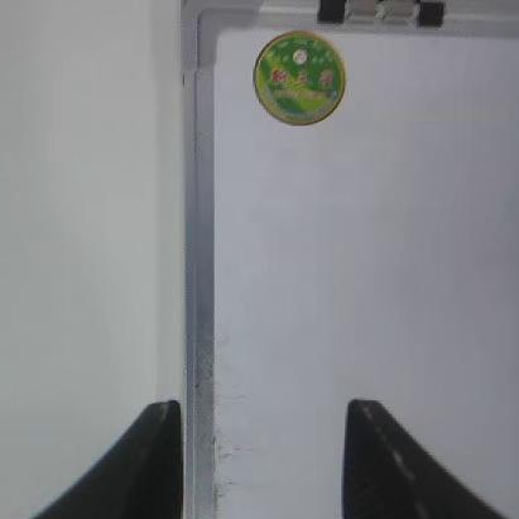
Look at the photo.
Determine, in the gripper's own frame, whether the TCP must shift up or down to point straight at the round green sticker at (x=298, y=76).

In the tool frame, pointing straight at the round green sticker at (x=298, y=76) requires the gripper to move up.

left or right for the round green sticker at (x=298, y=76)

For alignment with the round green sticker at (x=298, y=76), the direction of travel is right.

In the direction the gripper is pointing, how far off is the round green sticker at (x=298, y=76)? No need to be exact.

The approach-axis offset between the TCP and the round green sticker at (x=298, y=76) is 0.29 m.

